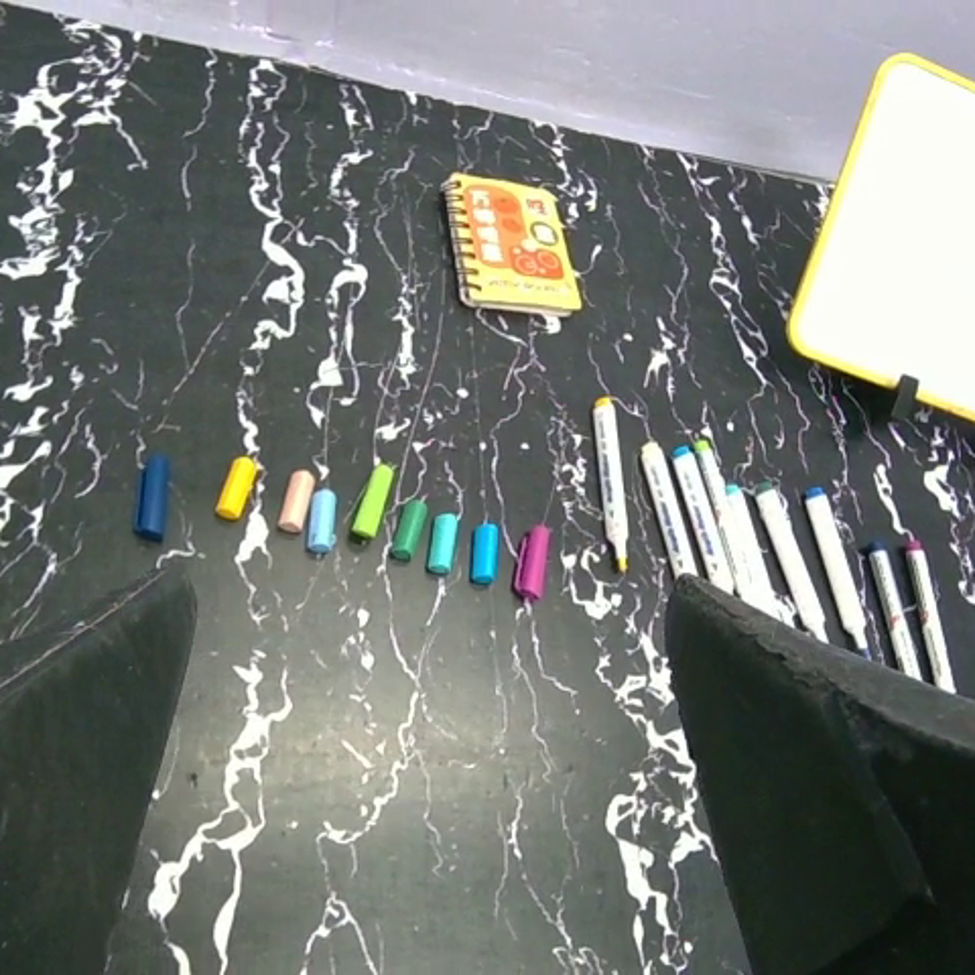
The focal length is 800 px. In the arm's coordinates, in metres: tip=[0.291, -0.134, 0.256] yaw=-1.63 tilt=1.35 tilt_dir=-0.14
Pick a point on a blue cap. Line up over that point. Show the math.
Blue cap: pixel (486, 533)
Going straight down, the gripper lands at: (265, 769)
Gap right in the picture ≈ 0.104 m
Gap up in the picture ≈ 0.125 m
Picture right, in the arm's axes = (cos(yaw), sin(yaw)) = (cos(-1.63), sin(-1.63)) = (-0.059, -0.998)
Picture up, in the arm's axes = (-sin(yaw), cos(yaw)) = (0.998, -0.059)
Move = gap right · picture right + gap up · picture up = 0.104 · (-0.059, -0.998) + 0.125 · (0.998, -0.059) = (0.119, -0.111) m
New position = tip + move = (0.291, -0.134) + (0.119, -0.111) = (0.410, -0.245) m
Distance to move = √(0.119² + (-0.111)²) = 0.163 m
Lined up already (within 0.02 m)? 0.163 ≥ 0.02, so no
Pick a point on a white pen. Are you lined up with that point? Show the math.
White pen: pixel (817, 502)
Going straight down, the gripper lands at: (265, 769)
Gap right in the picture ≈ 0.333 m
Gap up in the picture ≈ 0.176 m
Picture right, in the arm's axes = (cos(yaw), sin(yaw)) = (cos(-1.63), sin(-1.63)) = (-0.059, -0.998)
Picture up, in the arm's axes = (-sin(yaw), cos(yaw)) = (0.998, -0.059)
Move = gap right · picture right + gap up · picture up = 0.333 · (-0.059, -0.998) + 0.176 · (0.998, -0.059) = (0.156, -0.343) m
New position = tip + move = (0.291, -0.134) + (0.156, -0.343) = (0.447, -0.477) m
Distance to move = √(0.156² + (-0.343)²) = 0.377 m
Lined up (within 0.02 m)? 0.377 ≥ 0.02, so no
